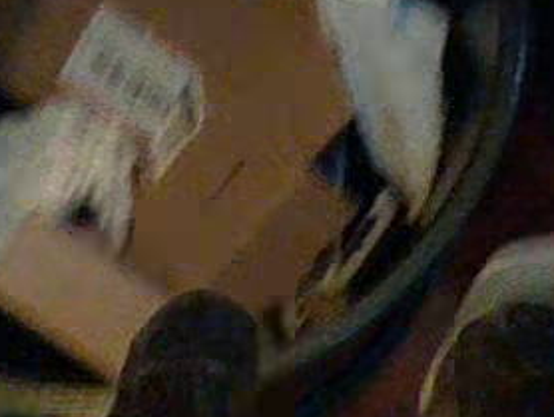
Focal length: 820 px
Query: What is the distance between the camera and point (x=277, y=208)? Give it in cm.
Result: 31.8
Query: What is the distance between the camera and point (x=295, y=288)? Give it in cm.
Result: 32.1
Query: What is the distance between the camera and point (x=317, y=46)? Give it in cm.
Result: 31.4
Query: What is the distance between the camera and point (x=64, y=104)? Give it in cm.
Result: 40.7
Query: What is the distance between the camera and point (x=12, y=298)? Give it in cm.
Result: 30.1
